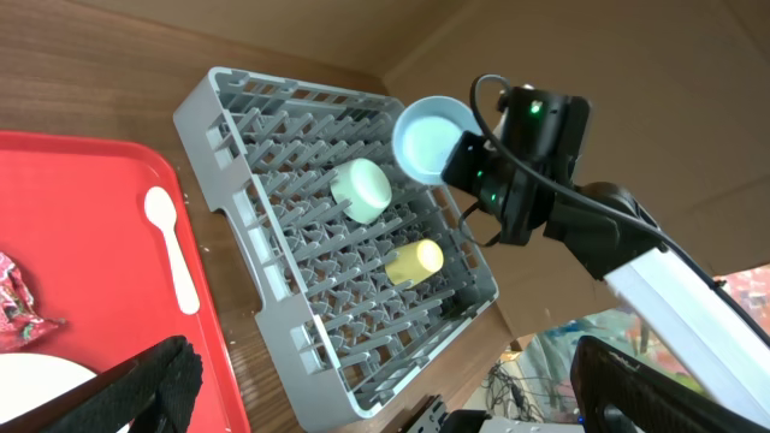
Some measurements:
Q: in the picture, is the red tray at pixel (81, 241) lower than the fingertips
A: No.
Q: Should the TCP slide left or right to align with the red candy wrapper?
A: Left!
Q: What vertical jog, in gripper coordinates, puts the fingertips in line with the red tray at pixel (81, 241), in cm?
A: You'd move 12.7 centimeters down.
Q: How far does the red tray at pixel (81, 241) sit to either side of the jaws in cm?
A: Approximately 31.7 centimeters to the left.
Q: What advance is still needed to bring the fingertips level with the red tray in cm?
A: 27.8 centimeters ahead.
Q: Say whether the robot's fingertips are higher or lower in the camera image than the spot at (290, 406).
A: In the camera image, the robot's fingertips appear higher than the spot at (290, 406).
